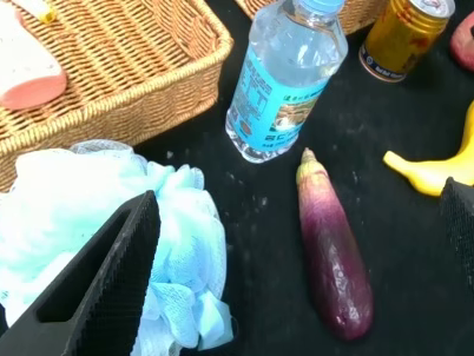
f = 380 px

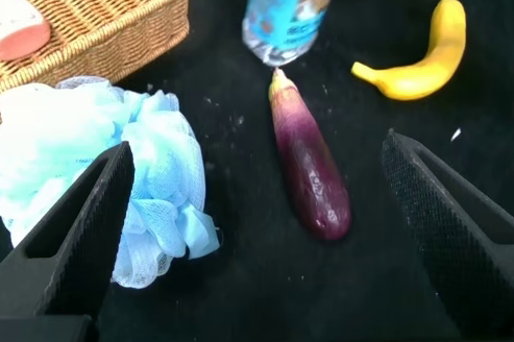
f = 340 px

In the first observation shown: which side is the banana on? right
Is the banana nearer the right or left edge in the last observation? right
